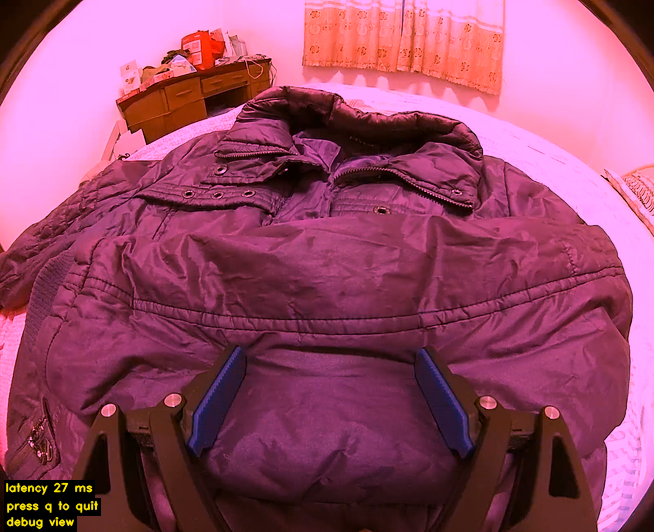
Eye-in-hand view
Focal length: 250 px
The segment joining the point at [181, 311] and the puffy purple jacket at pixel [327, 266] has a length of 7.4 centimeters.
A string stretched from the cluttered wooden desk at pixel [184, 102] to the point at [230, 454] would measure 167.7 centimeters.
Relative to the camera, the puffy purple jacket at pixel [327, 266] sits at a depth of 10.7 centimeters.
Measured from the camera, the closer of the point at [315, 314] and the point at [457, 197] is the point at [315, 314].
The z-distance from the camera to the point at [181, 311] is 10.7 centimeters.
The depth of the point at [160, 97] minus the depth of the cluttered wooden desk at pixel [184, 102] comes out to -14.9 centimeters.
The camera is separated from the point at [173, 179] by 17.5 centimeters.
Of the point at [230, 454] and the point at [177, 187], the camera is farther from the point at [177, 187].
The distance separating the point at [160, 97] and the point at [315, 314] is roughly 159.1 centimeters.
